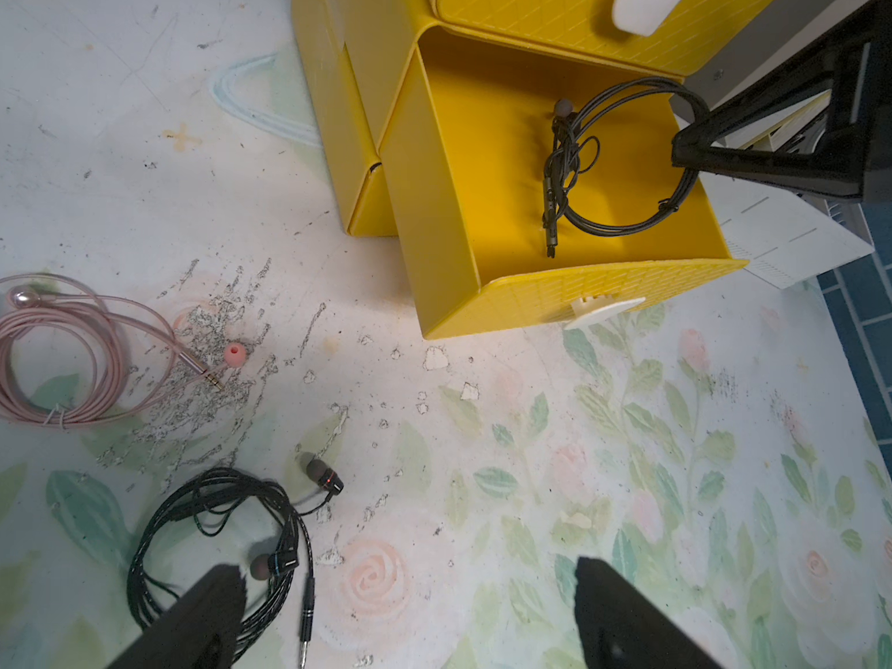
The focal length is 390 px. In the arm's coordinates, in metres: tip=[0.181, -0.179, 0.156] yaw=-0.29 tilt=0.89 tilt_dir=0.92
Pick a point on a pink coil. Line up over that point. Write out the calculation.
Pink coil: pixel (57, 418)
Where the gripper would land: (306, 527)
Gap right in the image ≈ -0.128 m
Gap up in the image ≈ 0.052 m
Image right, in the arm's axes = (cos(yaw), sin(yaw)) = (cos(-0.29), sin(-0.29)) = (0.958, -0.286)
Image up, in the arm's axes = (-sin(yaw), cos(yaw)) = (0.286, 0.958)
Move = gap right × image right + gap up × image up = -0.128 × (0.958, -0.286) + 0.052 × (0.286, 0.958) = (-0.108, 0.086) m
Goal = tip + move = (0.181, -0.179) + (-0.108, 0.086) = (0.073, -0.093) m
Length of the move = √((-0.108)² + 0.086²) = 0.138 m
Lined up to begin with (within 0.02 m)? 0.138 ≥ 0.02, so no
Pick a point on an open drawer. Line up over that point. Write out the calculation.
Open drawer: pixel (465, 228)
Where the gripper would land: (306, 527)
Gap right in the image ≈ 0.030 m
Gap up in the image ≈ 0.108 m
Image right, in the arm's axes = (cos(yaw), sin(yaw)) = (cos(-0.29), sin(-0.29)) = (0.958, -0.286)
Image up, in the arm's axes = (-sin(yaw), cos(yaw)) = (0.286, 0.958)
Move = gap right × image right + gap up × image up = 0.030 × (0.958, -0.286) + 0.108 × (0.286, 0.958) = (0.060, 0.095) m
Goal = tip + move = (0.181, -0.179) + (0.060, 0.095) = (0.241, -0.084) m
Length of the move = √(0.060² + 0.095²) = 0.112 m
Lined up to begin with (within 0.02 m)? 0.112 ≥ 0.02, so no
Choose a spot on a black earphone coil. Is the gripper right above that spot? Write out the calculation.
Black earphone coil: pixel (551, 198)
Where the gripper would land: (306, 527)
Gap right in the image ≈ 0.110 m
Gap up in the image ≈ 0.170 m
Image right, in the arm's axes = (cos(yaw), sin(yaw)) = (cos(-0.29), sin(-0.29)) = (0.958, -0.286)
Image up, in the arm's axes = (-sin(yaw), cos(yaw)) = (0.286, 0.958)
Move = gap right × image right + gap up × image up = 0.110 × (0.958, -0.286) + 0.170 × (0.286, 0.958) = (0.154, 0.131) m
Goal = tip + move = (0.181, -0.179) + (0.154, 0.131) = (0.335, -0.048) m
Length of the move = √(0.154² + 0.131²) = 0.202 m
Lined up (within 0.02 m)? 0.202 ≥ 0.02, so no
